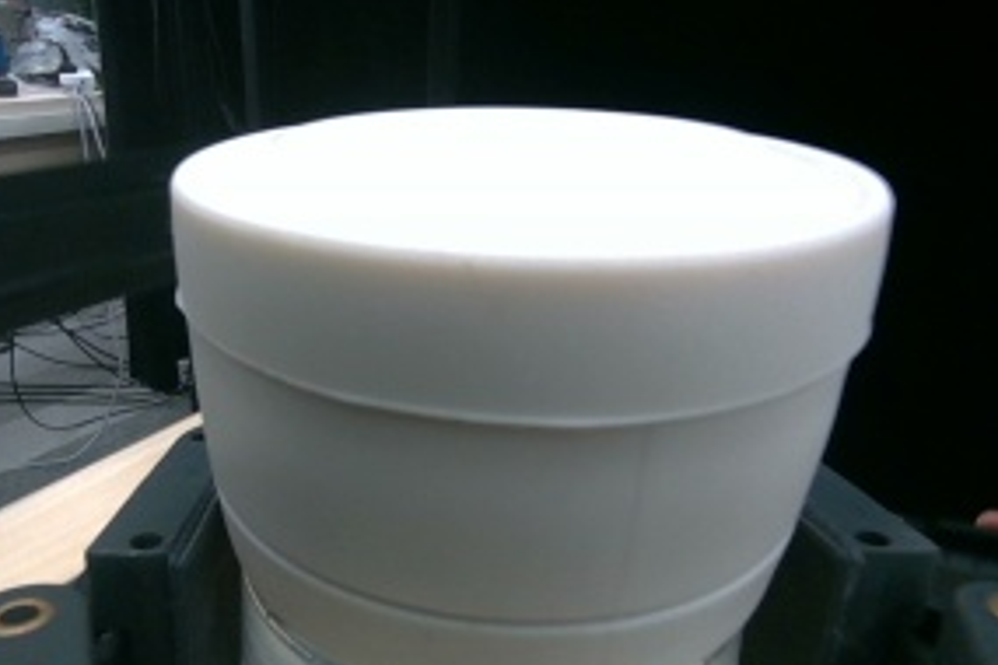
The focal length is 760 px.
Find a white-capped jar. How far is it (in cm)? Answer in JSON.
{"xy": [530, 425], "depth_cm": 5.1}
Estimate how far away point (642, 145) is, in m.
0.076
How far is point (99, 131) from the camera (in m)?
1.578
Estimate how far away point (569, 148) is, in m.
0.075
